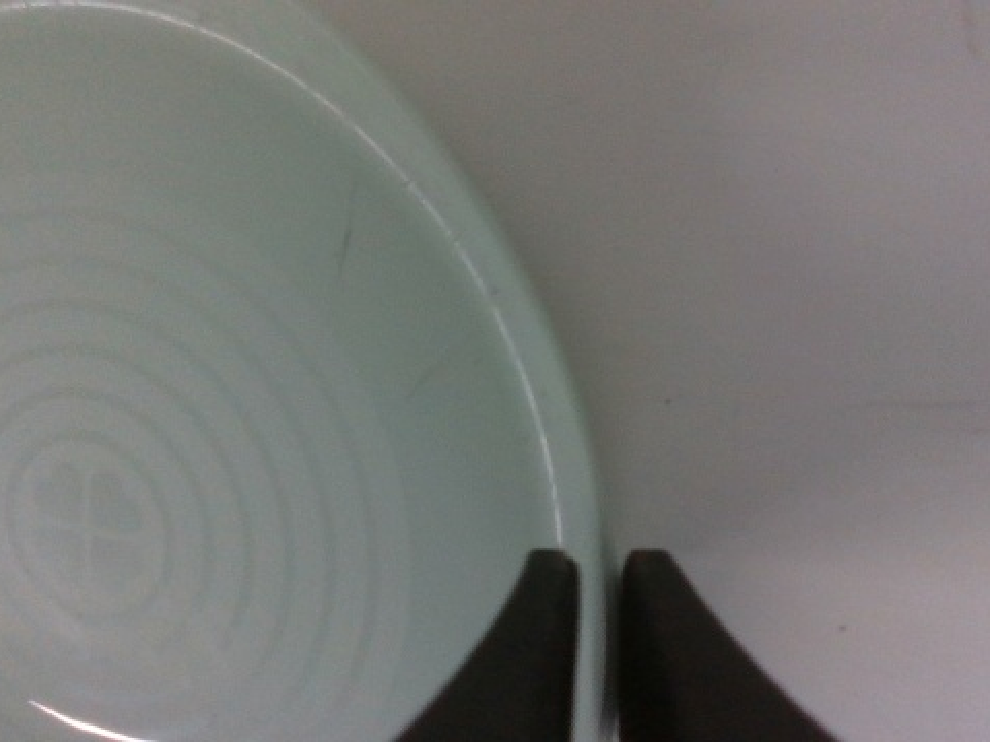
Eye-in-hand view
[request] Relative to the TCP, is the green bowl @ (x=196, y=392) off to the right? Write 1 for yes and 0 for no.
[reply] 0
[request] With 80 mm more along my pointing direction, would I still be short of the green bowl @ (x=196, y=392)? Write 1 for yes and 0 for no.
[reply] 0
